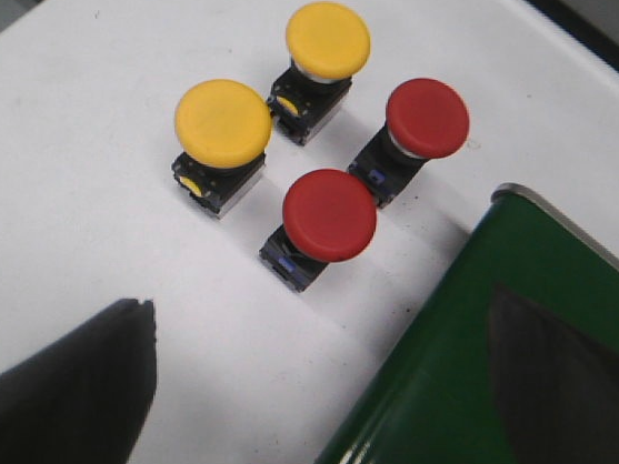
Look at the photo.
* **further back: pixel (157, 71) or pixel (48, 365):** Pixel (157, 71).
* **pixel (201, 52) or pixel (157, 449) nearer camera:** Pixel (157, 449).
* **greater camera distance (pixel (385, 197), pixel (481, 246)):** Pixel (385, 197).
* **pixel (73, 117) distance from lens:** 279 mm.
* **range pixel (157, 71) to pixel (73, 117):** 49 mm.
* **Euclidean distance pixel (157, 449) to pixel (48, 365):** 187 mm.
